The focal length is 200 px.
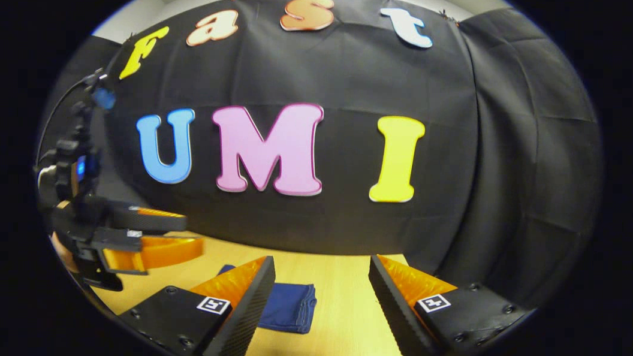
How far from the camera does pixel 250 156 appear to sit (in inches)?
22.76

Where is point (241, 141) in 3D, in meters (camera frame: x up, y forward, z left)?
(0.130, 0.568, 0.238)

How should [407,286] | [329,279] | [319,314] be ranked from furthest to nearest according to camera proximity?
[329,279], [319,314], [407,286]

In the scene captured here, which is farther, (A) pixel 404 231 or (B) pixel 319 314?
(A) pixel 404 231

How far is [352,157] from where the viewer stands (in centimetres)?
55.8

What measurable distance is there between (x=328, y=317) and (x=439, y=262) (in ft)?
1.81

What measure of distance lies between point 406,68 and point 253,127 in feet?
1.88

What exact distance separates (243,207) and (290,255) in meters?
0.28

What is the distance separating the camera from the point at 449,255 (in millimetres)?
586

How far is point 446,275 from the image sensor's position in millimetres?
552

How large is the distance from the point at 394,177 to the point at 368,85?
1.110 feet

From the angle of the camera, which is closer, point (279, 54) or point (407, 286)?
point (407, 286)

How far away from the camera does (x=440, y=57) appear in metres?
0.49

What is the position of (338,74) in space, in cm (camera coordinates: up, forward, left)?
(37.5, 52.5, -7.2)

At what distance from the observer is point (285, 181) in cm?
59.2

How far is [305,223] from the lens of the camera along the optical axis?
63.7cm

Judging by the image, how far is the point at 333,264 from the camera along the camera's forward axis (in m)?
0.63

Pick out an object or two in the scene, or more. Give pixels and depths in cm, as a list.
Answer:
- black cloth wall (472,152): 52.5 cm
